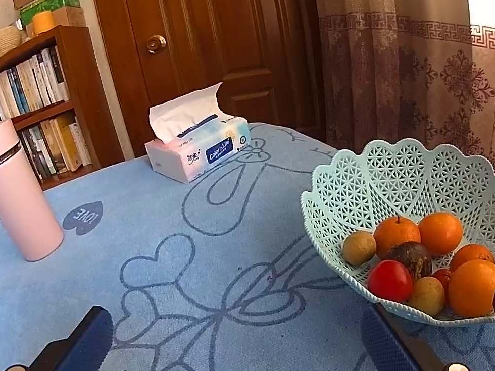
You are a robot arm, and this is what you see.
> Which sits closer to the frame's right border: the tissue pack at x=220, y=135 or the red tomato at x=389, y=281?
the red tomato
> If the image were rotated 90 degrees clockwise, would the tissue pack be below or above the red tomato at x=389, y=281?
above
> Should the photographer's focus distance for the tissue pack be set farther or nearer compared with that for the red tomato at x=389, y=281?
farther
